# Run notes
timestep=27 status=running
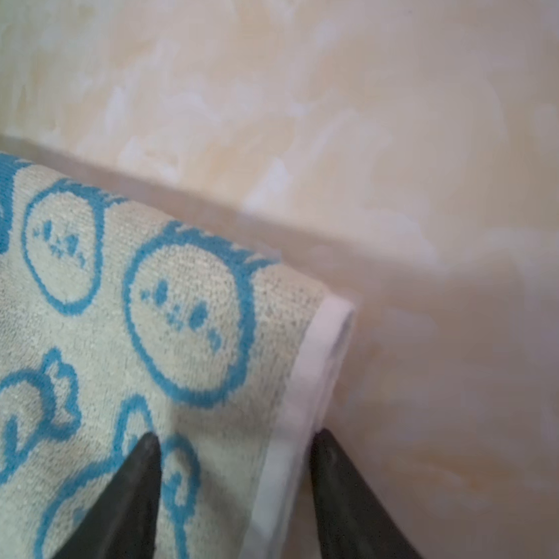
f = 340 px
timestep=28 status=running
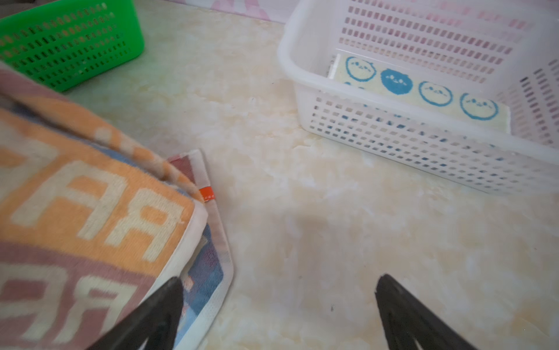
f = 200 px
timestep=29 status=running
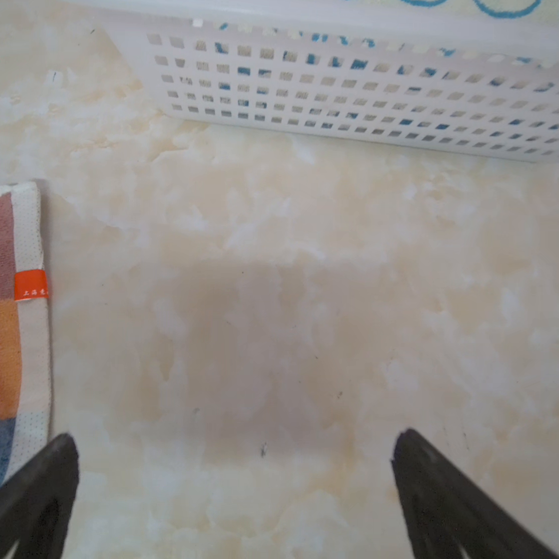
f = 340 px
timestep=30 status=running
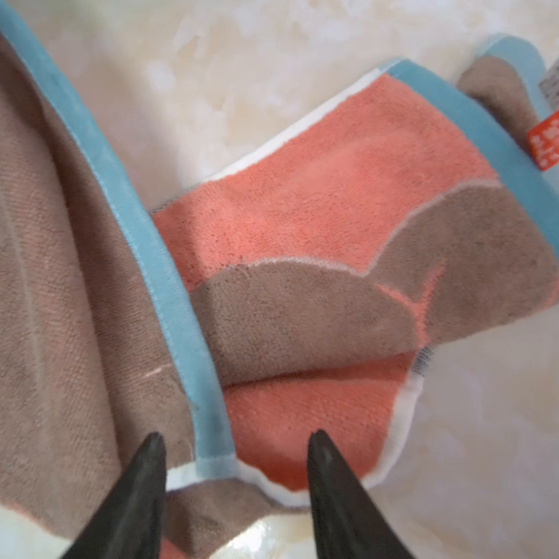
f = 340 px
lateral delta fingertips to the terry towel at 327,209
4 cm to the right
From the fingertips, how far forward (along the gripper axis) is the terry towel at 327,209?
7 cm
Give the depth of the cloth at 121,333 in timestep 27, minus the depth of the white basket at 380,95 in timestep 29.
-6 cm
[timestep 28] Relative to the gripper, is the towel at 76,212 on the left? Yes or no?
yes
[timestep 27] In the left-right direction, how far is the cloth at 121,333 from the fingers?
4 cm to the left
